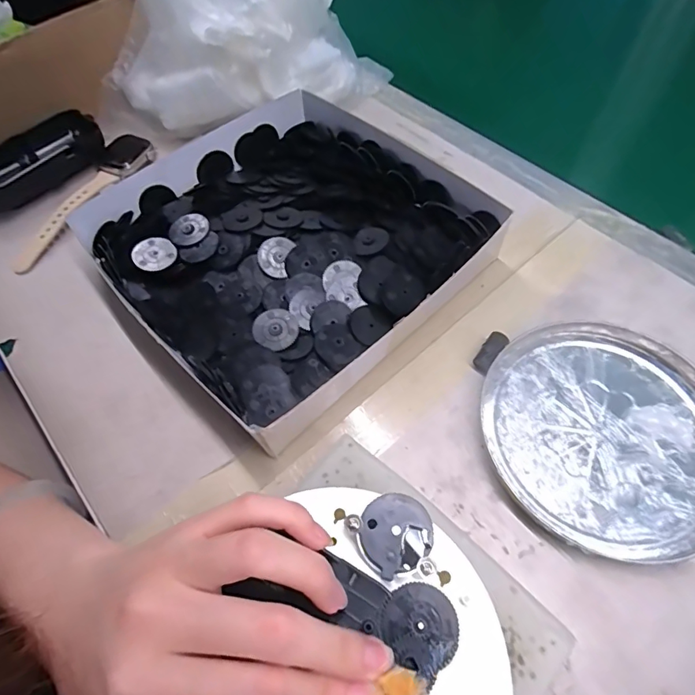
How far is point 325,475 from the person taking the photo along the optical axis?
0.691ft

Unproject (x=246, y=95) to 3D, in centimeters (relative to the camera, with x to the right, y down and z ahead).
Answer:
(-8.0, -20.0, 35.5)

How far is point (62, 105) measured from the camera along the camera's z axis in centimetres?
36.7

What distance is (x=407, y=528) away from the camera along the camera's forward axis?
17.9 cm

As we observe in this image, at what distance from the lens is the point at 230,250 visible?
0.933ft

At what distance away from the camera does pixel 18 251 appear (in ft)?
1.088

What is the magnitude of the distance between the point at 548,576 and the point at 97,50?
47.0 centimetres

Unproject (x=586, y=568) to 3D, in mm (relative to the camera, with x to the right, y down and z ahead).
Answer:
(113, 104, 211)

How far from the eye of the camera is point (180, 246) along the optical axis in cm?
29.0

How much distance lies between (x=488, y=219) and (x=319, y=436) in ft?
0.569

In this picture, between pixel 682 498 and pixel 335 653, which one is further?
pixel 682 498

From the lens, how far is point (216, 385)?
0.243m

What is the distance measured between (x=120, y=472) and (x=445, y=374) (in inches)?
7.46

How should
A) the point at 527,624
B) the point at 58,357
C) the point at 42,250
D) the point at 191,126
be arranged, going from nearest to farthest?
1. the point at 527,624
2. the point at 58,357
3. the point at 42,250
4. the point at 191,126

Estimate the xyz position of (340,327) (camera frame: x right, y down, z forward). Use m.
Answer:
(-0.004, -0.012, 0.268)

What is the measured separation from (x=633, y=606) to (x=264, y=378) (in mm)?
204

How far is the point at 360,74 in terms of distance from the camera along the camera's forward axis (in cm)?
39.5

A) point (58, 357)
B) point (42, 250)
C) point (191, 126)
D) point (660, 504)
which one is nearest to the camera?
point (660, 504)

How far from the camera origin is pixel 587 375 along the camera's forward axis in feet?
0.858

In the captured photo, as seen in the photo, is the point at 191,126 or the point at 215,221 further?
the point at 191,126

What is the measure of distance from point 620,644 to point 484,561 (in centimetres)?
7.2

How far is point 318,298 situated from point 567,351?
0.154m

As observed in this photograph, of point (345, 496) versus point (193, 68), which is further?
point (193, 68)
